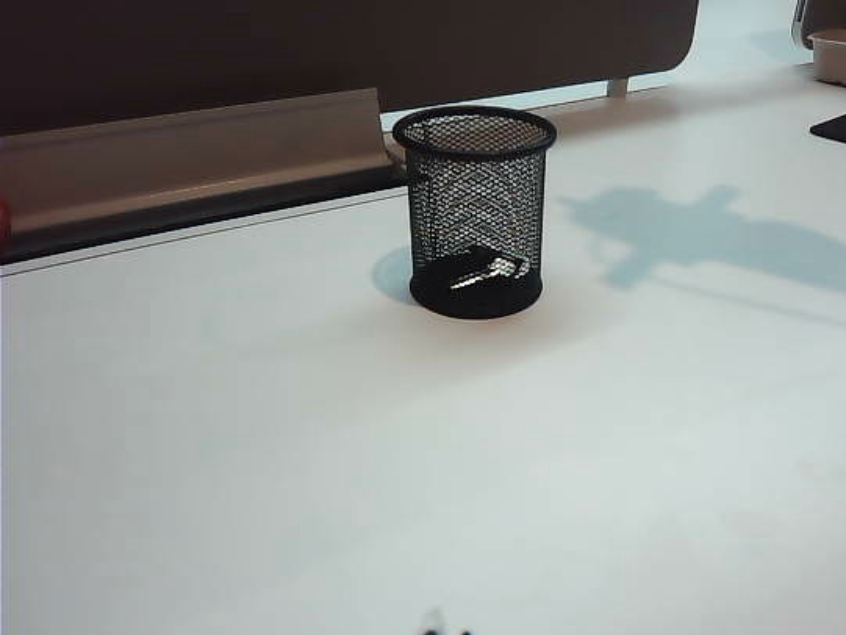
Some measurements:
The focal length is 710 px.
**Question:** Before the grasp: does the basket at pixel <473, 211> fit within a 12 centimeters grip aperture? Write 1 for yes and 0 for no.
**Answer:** 1

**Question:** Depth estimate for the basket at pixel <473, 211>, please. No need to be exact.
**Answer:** 39 centimeters

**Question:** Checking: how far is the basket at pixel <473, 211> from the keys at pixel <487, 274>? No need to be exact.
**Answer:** 4 centimeters

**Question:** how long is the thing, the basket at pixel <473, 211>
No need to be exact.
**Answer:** 13 centimeters

